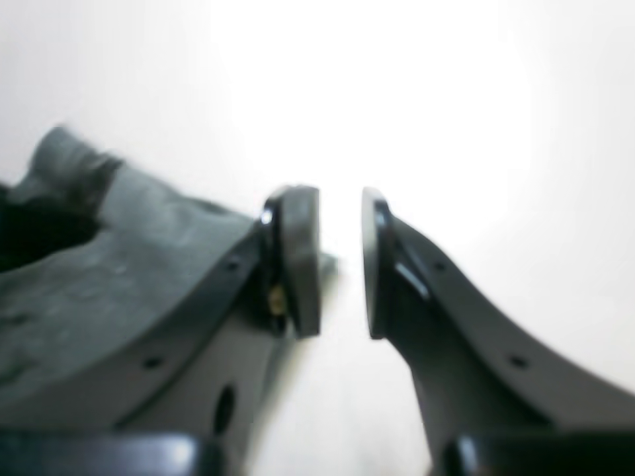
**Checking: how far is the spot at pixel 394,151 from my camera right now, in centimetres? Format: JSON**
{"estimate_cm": 22.9}

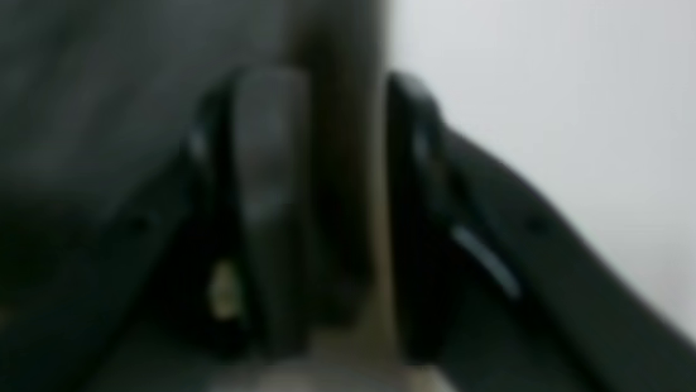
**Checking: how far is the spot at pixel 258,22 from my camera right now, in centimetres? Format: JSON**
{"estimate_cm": 13.8}

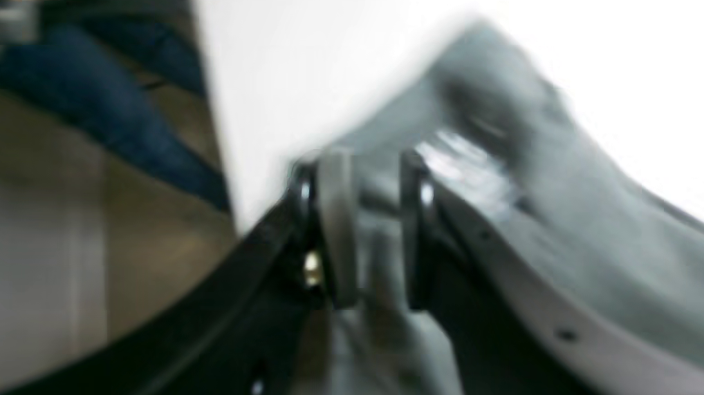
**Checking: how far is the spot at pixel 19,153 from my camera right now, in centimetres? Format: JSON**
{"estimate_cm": 128.5}

